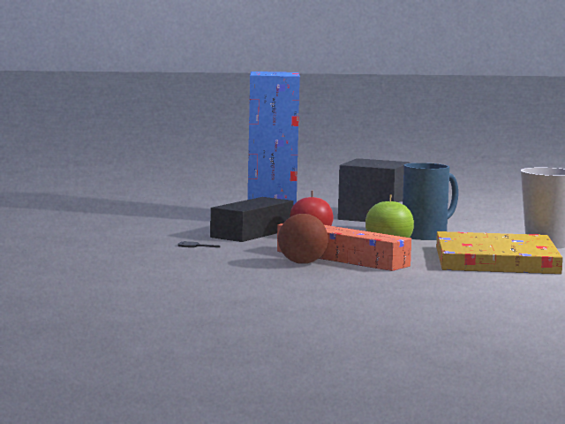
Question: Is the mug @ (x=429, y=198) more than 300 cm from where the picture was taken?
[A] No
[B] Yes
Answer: [A] No

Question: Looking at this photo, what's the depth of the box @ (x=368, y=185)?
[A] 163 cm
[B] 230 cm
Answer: [B] 230 cm

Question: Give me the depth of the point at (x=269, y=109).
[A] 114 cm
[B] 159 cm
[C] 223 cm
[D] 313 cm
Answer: [C] 223 cm

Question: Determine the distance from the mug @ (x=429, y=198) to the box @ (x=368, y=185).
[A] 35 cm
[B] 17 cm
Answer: [B] 17 cm

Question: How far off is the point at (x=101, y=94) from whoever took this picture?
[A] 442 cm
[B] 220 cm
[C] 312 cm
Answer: [A] 442 cm

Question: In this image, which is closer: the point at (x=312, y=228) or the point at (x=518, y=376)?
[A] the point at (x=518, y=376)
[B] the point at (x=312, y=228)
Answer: [A] the point at (x=518, y=376)

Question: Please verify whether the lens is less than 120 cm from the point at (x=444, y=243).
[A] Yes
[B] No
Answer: [B] No

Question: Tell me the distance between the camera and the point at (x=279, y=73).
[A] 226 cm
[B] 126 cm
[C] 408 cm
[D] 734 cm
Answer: [A] 226 cm

